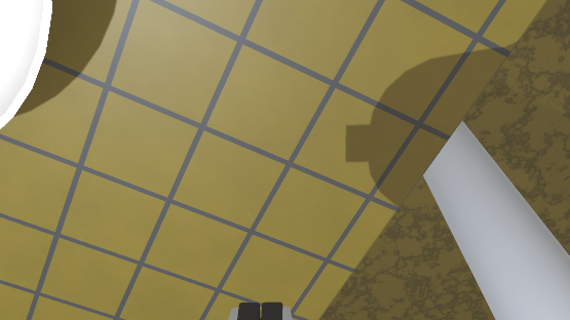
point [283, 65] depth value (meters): 0.242
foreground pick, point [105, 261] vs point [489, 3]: point [489, 3]
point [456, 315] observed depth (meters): 1.633
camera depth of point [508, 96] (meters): 1.266
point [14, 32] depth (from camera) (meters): 0.213
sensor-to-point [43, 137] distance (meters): 0.260
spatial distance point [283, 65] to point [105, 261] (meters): 0.162
